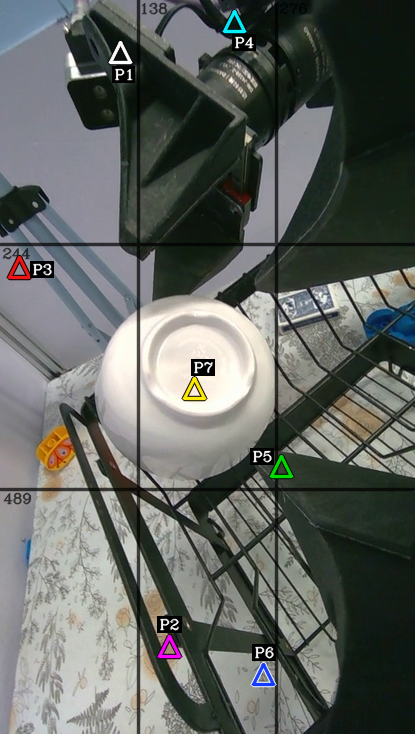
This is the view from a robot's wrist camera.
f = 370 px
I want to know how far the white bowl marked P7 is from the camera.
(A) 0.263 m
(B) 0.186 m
B
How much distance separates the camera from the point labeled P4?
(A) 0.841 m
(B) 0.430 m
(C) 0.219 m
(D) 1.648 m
C
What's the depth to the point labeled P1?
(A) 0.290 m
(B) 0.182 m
B
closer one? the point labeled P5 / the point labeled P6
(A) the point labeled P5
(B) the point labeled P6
A
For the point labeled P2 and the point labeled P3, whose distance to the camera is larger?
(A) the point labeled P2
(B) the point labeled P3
B
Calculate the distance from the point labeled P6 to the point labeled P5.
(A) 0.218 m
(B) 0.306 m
B
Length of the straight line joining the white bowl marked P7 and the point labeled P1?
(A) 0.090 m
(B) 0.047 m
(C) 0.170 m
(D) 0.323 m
C
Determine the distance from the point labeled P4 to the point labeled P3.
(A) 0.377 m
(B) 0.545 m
B
